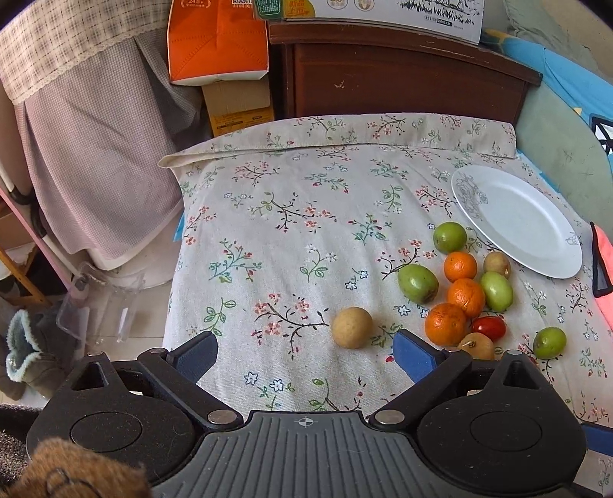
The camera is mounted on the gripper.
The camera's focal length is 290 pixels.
Query: hey which is further back, the tan longan near (352, 327) or the dark wooden cabinet near (402, 72)
A) the dark wooden cabinet B) the tan longan
Result: A
Query: Work out how far the white plate near (517, 220) is from the camera's viewpoint.
A) 0.28 metres B) 0.15 metres C) 0.08 metres D) 0.05 metres
Result: A
Query: I'm curious how wide the tan longan near (352, 327) is.
A) 0.03 metres B) 0.05 metres
Result: A
Query: Looking at this photo, what's the depth of the orange carton near (216, 42)?
A) 0.34 metres B) 0.21 metres
Result: A
Query: Find the distance between the white plate near (517, 220) and the floral tablecloth near (290, 214).
A) 0.54 metres B) 2.11 metres C) 0.27 metres D) 1.07 metres
Result: C
